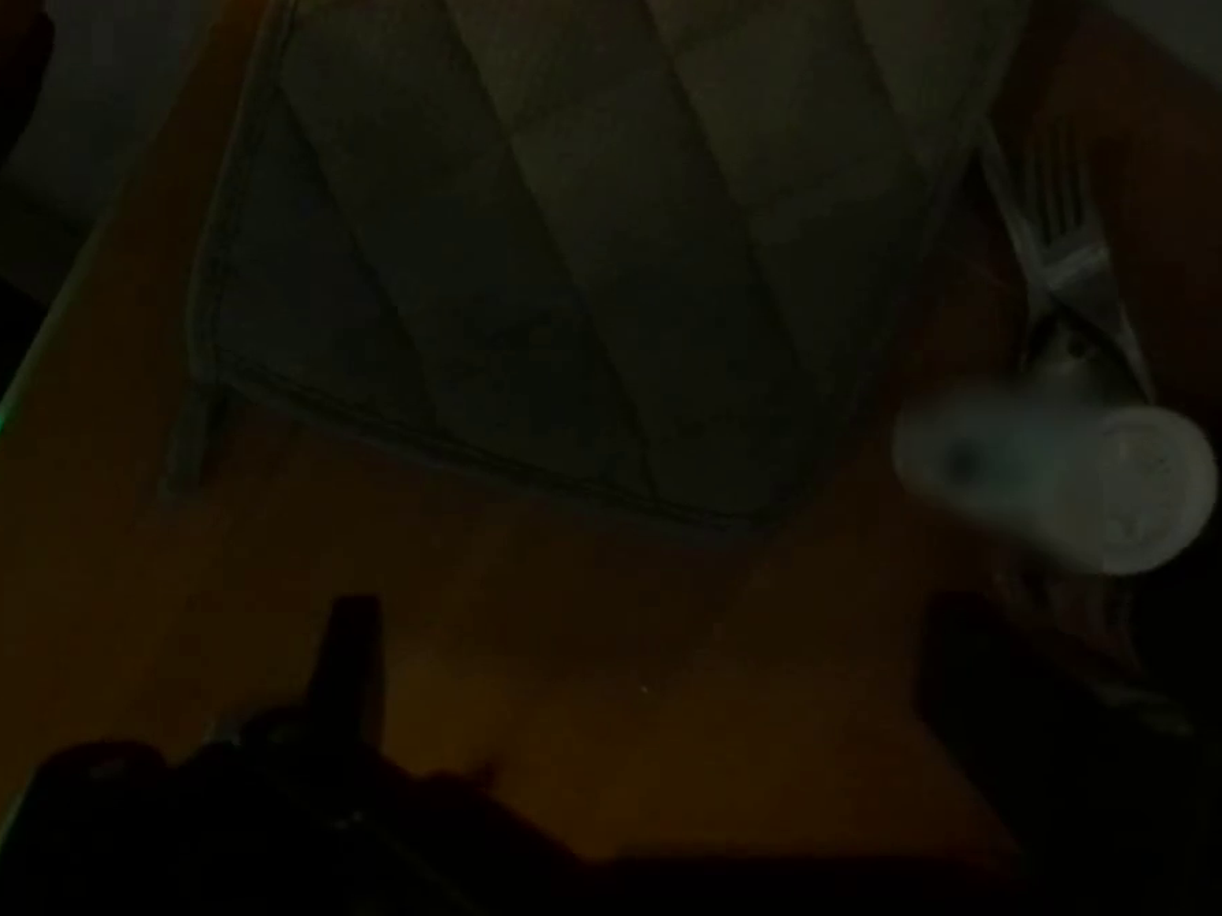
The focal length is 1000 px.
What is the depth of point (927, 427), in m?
0.320
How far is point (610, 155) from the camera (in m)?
0.308
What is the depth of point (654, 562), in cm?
33.2
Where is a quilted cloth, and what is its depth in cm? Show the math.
Location: (581, 203)
Edge pixels: (215, 202), (914, 268)
Span in the image = sqrt((914 - 215)^2 + (268 - 202)^2) = 702 px
Actual span ≈ 21.8 cm
Distance from the camera = focal length * actual span / span in the image = 1000 * 21.8 / 702 = 31.1 cm
